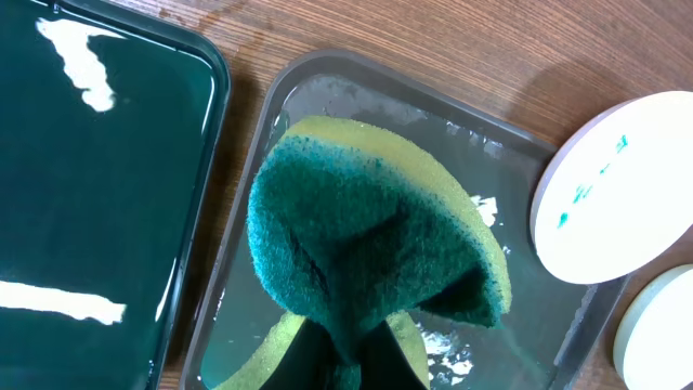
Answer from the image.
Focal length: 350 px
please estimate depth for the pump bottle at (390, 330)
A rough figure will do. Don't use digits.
Not in view.

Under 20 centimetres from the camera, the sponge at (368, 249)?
Yes.

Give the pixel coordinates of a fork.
Not in frame.

